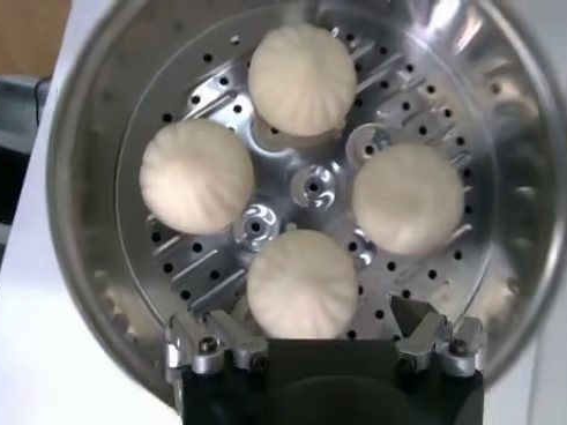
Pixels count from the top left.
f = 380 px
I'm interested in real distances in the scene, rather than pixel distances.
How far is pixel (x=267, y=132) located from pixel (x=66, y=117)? about 12.9 centimetres
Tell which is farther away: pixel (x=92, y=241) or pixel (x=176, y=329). pixel (x=92, y=241)
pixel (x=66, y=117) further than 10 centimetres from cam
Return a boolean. true
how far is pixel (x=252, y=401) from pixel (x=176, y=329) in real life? about 5.6 centimetres
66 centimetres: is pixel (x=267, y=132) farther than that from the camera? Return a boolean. false
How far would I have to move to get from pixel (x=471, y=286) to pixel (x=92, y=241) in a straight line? about 25.9 centimetres
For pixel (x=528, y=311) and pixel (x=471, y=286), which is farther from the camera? pixel (x=471, y=286)
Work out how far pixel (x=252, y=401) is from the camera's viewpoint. about 12.6 centimetres
